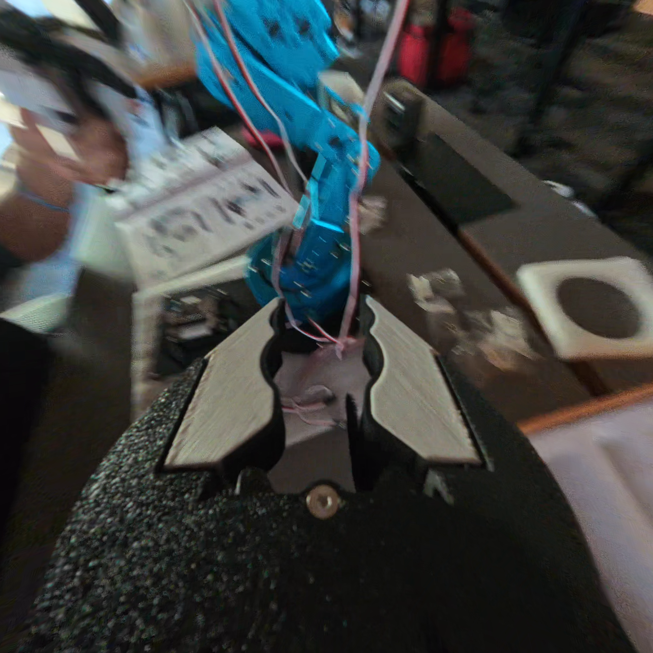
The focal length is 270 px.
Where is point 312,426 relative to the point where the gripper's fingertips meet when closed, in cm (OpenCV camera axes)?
(-1.3, 11.7, 12.7)

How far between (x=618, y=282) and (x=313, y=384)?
365 mm

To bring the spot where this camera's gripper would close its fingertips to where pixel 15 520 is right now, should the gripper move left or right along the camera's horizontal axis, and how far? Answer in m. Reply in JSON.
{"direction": "left", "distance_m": 0.308}

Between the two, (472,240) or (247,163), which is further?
(247,163)

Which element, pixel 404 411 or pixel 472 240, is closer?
pixel 404 411

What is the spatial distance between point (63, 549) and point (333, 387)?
255 mm

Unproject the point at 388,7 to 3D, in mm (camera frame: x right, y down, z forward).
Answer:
(699, -3573, 3070)

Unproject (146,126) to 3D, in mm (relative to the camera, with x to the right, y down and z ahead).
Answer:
(-873, -970, 1327)

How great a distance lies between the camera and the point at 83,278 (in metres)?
0.448

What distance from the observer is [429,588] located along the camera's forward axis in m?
0.041

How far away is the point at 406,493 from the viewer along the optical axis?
54 mm

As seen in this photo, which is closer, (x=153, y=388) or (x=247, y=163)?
(x=153, y=388)

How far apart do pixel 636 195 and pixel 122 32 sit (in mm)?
2348

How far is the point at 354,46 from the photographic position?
9.331 feet

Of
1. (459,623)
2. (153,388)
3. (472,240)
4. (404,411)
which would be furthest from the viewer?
(472,240)

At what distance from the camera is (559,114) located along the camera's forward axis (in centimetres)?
171.9

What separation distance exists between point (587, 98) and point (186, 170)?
2588mm

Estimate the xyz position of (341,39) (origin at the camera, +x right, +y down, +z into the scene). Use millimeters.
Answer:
(160, -3029, 2896)

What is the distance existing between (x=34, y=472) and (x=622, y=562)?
512 mm

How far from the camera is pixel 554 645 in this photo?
0.037 m

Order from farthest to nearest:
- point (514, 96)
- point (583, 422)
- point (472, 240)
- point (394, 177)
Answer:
point (514, 96)
point (394, 177)
point (472, 240)
point (583, 422)

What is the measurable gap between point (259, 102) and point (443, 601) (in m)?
0.204

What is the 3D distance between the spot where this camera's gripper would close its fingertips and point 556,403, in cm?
26.6

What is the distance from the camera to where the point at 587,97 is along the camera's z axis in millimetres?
1780

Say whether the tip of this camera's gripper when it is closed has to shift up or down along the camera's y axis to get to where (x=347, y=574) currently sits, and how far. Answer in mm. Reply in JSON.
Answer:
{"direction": "down", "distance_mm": 54}

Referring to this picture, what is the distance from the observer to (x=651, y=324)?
0.925ft

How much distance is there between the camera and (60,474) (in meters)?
0.289
